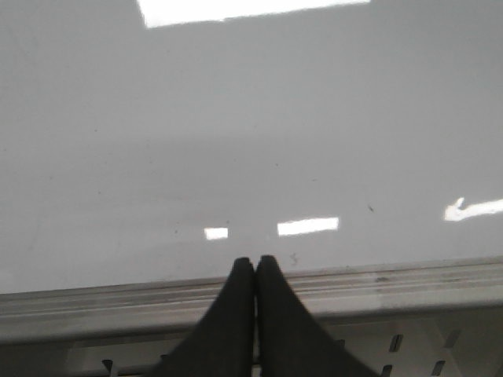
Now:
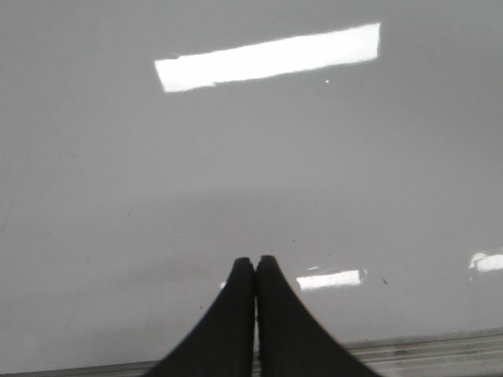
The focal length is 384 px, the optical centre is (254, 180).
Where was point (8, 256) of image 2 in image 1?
out of view
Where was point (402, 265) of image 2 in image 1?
[390, 192]
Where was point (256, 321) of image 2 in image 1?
on the gripper
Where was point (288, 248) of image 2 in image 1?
[272, 172]
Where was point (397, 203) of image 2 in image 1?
[390, 127]
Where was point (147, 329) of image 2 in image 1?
[118, 252]
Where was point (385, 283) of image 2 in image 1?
[371, 210]
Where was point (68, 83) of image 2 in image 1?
out of view
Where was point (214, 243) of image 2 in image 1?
[192, 165]
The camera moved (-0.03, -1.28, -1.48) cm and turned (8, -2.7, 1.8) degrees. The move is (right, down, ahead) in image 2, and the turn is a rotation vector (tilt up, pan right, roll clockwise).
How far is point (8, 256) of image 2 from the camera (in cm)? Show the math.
Same point in image 1: out of view, so can't triangulate
Depth by eye ≈ 18.9 cm
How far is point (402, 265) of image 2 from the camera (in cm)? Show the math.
Same point in image 1: (390, 192)
Lens distortion: small
With the camera's turn undone = (390, 192) rotated by (-8, 2.7, -1.8) degrees = (414, 242)
Parallax in y = 242 - 265 = -23 px
Pixels from centre = 242 - 180 = 62 px
Depth = (focal length * move down - pixels from centre * move ahead) / parallax = (384 * (-1.28) - 62 * (-1.48)) / (-23) = (-491.52 - (-91.76)) / (-23) = -399.76 / (-23) = 17.4 cm
